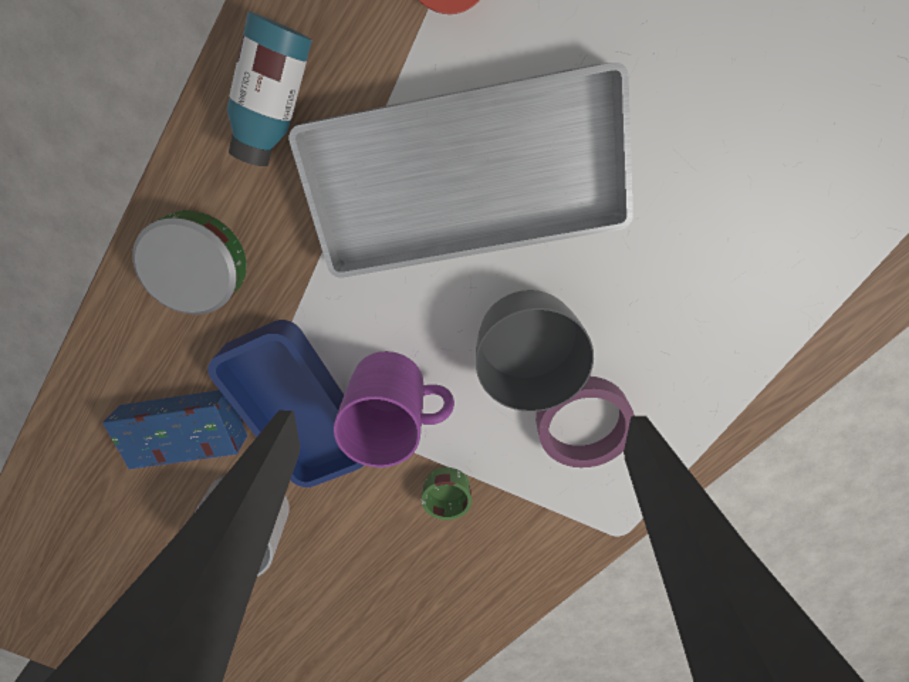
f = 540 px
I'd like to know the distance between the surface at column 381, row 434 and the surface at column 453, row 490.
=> 5.1 inches
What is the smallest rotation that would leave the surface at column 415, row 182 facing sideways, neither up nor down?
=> 90°
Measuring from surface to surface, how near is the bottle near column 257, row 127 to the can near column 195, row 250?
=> 2.5 inches
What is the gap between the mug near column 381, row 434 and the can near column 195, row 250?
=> 5.0 inches
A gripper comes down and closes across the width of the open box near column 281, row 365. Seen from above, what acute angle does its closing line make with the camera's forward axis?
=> 65°
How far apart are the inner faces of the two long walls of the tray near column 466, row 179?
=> 4.4 inches
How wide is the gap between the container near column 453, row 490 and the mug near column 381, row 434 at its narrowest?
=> 3.2 inches
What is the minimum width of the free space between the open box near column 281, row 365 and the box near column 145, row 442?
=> 0.5 inches
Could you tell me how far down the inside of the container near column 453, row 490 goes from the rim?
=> 0.9 inches
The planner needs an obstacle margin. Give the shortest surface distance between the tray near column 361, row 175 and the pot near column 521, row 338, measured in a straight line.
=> 1.9 inches
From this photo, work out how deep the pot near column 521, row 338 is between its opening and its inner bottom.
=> 2.0 inches
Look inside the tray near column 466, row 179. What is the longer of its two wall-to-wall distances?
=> 9.6 inches
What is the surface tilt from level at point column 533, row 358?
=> 0°
